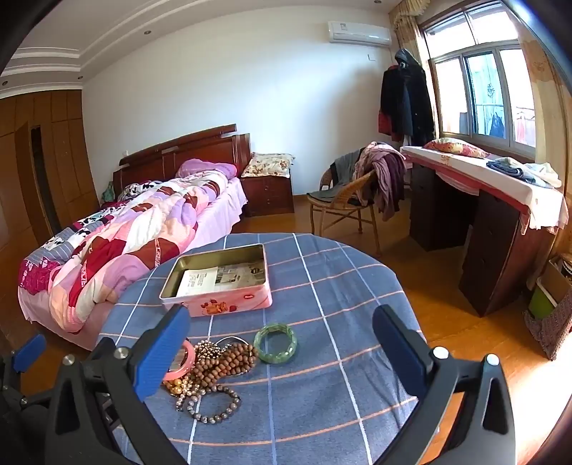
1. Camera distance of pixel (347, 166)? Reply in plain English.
Approximately 1.53m.
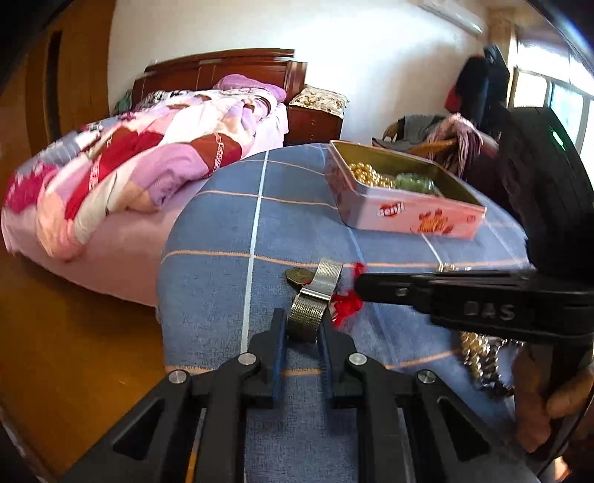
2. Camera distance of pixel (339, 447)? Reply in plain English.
Approximately 0.08m.
